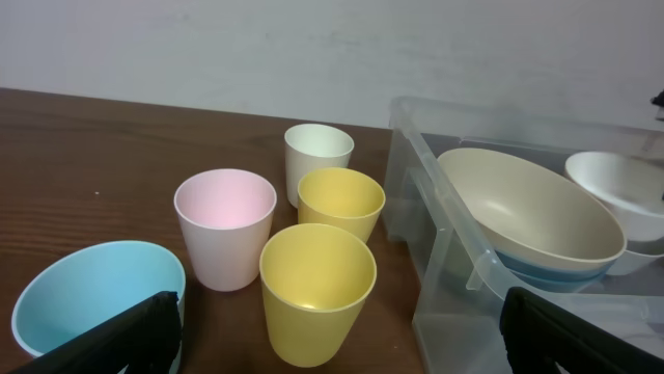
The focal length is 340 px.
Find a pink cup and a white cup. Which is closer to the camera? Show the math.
Pink cup: at (224, 198), depth ≈ 29.4 cm
White cup: at (319, 144), depth ≈ 39.0 cm
Depths: 29.4 < 39.0
Answer: pink cup
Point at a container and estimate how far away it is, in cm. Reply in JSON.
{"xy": [467, 281], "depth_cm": 19.8}
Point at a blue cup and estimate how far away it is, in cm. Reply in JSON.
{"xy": [111, 274], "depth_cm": 20.8}
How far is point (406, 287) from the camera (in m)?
0.32
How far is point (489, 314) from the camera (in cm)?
18.5
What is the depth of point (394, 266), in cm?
34.1
